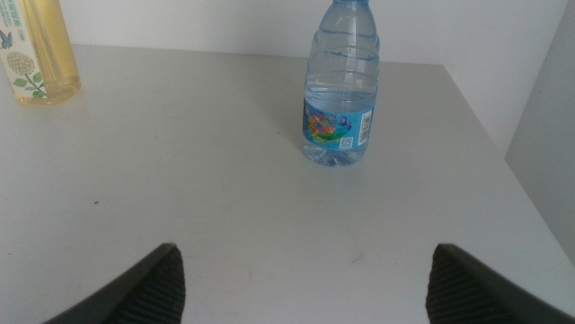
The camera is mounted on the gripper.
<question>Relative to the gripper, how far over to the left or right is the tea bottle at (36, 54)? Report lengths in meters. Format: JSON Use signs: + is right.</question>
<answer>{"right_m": -0.271}</answer>
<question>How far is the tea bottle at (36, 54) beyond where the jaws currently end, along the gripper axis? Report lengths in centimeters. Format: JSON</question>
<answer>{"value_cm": 33.8}</answer>
